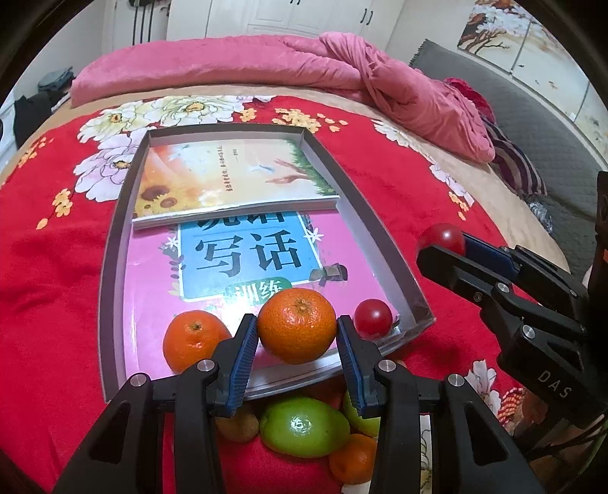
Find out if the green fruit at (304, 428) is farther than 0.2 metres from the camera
No
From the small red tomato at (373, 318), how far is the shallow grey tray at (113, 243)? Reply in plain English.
Estimated: 0.197 metres.
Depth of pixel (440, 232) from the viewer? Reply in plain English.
0.113 metres from the camera.
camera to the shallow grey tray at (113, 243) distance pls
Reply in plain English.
It's 0.135 metres away.
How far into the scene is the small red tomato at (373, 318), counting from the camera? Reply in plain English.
It's about 0.153 metres away.
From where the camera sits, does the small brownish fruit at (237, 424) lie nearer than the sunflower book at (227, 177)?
Yes
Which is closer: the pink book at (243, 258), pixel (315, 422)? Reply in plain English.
Pixel (315, 422) is the nearer one.
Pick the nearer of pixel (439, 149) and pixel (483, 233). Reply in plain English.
Pixel (483, 233) is closer.
